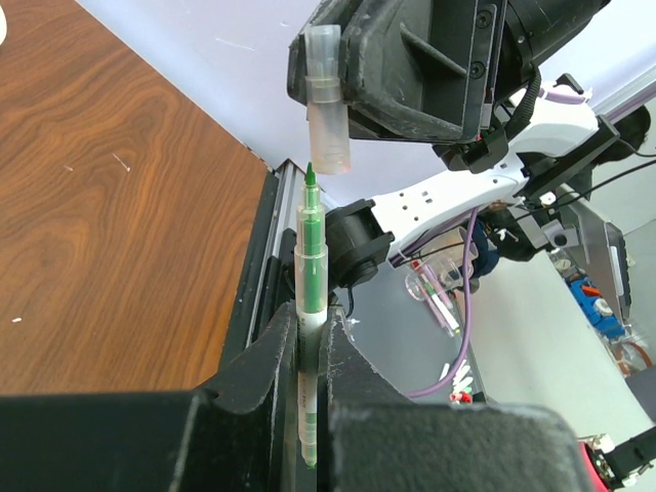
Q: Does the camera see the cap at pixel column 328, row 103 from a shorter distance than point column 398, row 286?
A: Yes.
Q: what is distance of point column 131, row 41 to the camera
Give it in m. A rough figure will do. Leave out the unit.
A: 0.60
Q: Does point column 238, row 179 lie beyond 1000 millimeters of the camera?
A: No.
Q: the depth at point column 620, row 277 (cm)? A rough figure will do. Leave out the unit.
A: 60
